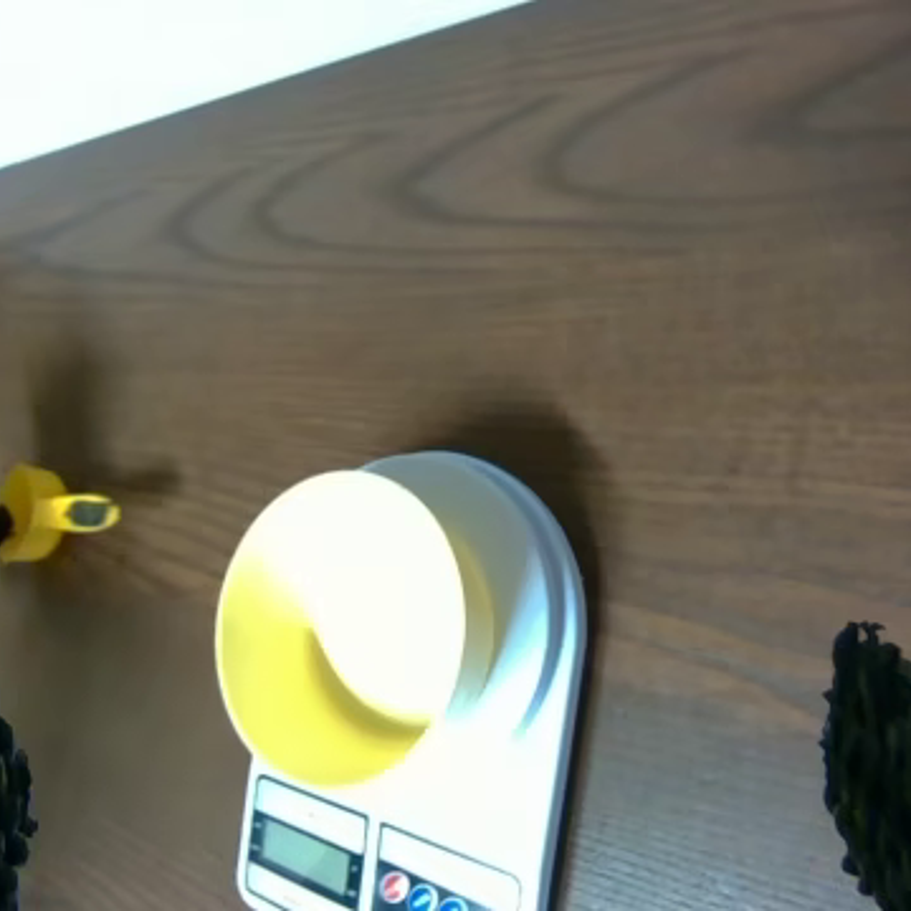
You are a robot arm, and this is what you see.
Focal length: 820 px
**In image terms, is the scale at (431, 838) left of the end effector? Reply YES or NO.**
NO

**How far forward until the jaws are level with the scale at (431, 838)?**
16.6 cm

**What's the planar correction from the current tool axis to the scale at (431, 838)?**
1.3 cm to the right, 21.2 cm down

